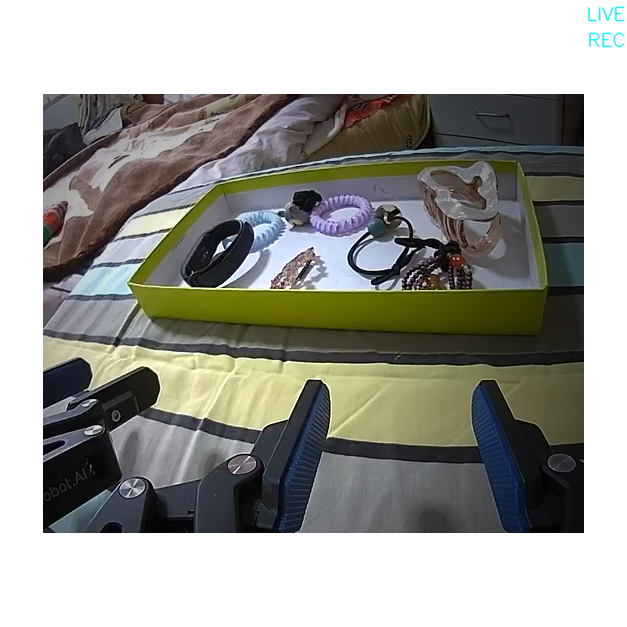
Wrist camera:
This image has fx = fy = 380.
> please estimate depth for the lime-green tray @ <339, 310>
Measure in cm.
roughly 20.2 cm
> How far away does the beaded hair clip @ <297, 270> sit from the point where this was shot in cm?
roughly 25.9 cm
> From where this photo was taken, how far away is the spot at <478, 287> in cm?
roughly 20.7 cm
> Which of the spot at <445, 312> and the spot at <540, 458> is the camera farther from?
the spot at <445, 312>
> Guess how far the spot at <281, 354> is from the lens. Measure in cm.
roughly 21.8 cm
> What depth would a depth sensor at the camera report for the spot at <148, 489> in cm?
roughly 7.6 cm
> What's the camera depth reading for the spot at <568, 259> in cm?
roughly 20.1 cm
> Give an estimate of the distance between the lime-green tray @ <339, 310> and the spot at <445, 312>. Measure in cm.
roughly 5.5 cm
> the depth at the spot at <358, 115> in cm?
roughly 87.7 cm
